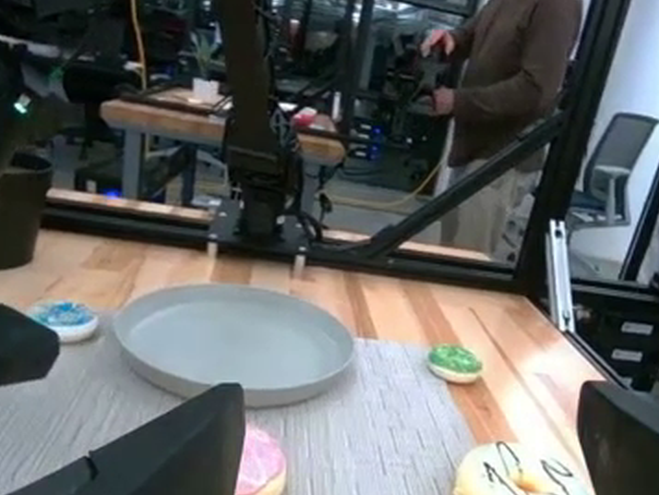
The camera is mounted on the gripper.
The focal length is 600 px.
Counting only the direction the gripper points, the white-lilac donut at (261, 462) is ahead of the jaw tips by 18.8 centimeters.
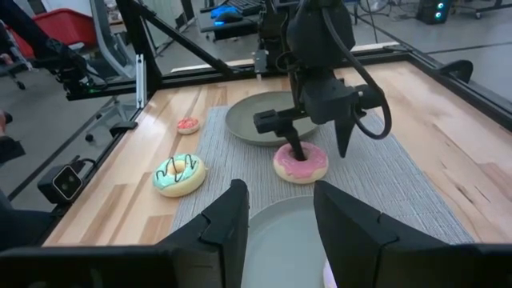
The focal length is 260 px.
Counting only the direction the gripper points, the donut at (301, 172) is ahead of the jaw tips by 24.0 centimeters.
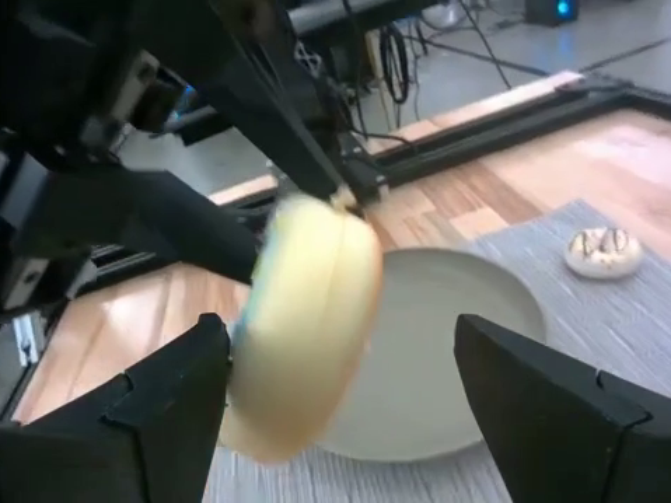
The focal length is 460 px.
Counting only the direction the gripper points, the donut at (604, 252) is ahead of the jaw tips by 21.6 centimeters.
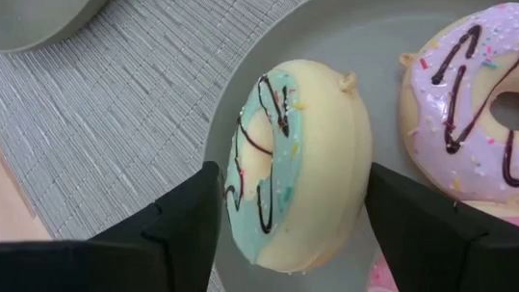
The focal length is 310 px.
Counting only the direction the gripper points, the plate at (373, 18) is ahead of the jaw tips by 7.0 centimeters.
